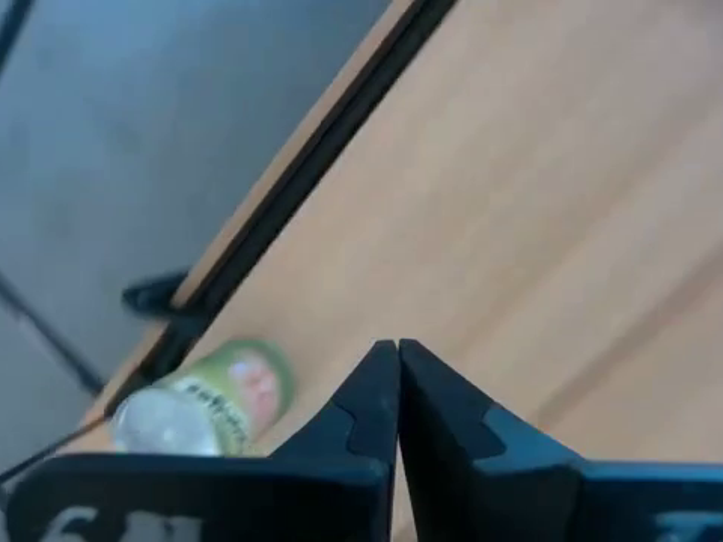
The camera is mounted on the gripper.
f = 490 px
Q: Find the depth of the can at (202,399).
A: 10.0 inches.
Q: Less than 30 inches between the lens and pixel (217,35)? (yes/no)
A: No.
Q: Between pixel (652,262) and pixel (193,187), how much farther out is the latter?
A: 41.8 inches.
